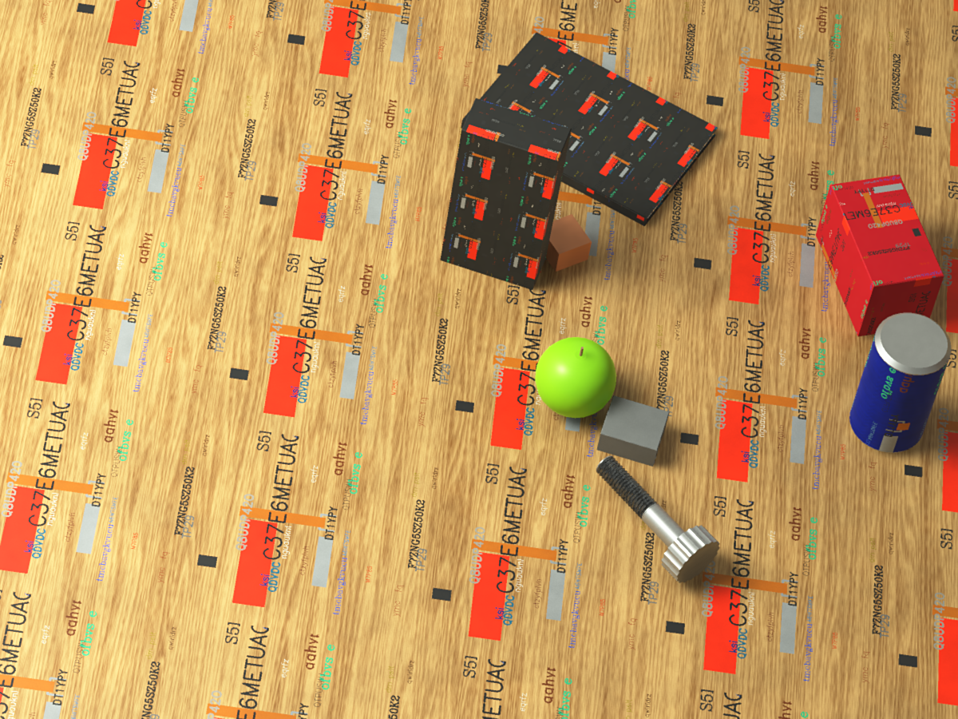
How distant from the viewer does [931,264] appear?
3249mm

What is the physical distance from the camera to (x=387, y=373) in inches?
126.06

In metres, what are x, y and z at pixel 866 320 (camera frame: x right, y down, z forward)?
(0.343, -0.034, 3.267)

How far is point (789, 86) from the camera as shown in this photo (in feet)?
11.342

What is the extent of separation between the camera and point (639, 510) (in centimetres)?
310.9

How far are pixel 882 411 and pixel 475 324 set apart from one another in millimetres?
367

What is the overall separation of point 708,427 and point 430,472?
0.825 ft

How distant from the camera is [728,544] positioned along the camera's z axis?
123.33 inches

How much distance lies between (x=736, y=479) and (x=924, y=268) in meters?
0.260

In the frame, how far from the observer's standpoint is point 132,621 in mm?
3020

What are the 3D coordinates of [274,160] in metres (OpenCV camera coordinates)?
(-0.185, -0.179, 3.333)

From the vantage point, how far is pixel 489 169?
3170 millimetres

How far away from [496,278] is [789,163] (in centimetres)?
31.6

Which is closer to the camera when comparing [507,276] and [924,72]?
[507,276]

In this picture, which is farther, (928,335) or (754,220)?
(754,220)

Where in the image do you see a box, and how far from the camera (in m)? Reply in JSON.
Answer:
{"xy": [504, 193], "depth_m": 3.187}

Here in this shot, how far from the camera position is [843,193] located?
3287 millimetres
